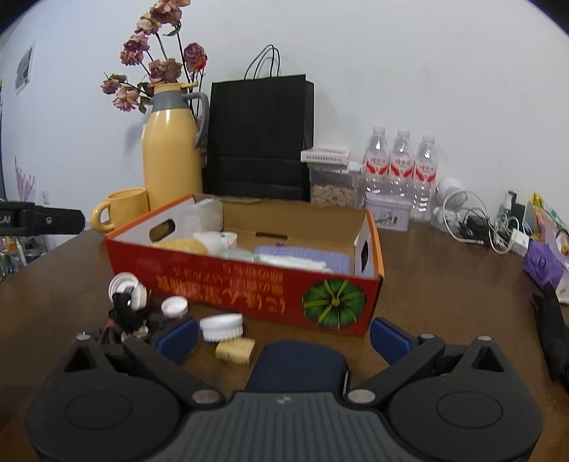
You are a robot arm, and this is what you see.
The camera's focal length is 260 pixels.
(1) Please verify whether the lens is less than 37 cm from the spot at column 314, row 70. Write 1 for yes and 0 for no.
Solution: 0
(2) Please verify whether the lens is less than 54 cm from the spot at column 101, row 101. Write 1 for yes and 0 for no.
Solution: 0
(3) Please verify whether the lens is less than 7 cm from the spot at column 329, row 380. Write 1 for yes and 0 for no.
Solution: 0
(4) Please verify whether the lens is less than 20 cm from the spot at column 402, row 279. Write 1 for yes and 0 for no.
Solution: 0
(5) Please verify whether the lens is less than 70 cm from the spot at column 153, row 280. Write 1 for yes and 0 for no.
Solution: 1
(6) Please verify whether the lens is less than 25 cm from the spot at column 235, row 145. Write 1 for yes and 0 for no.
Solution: 0
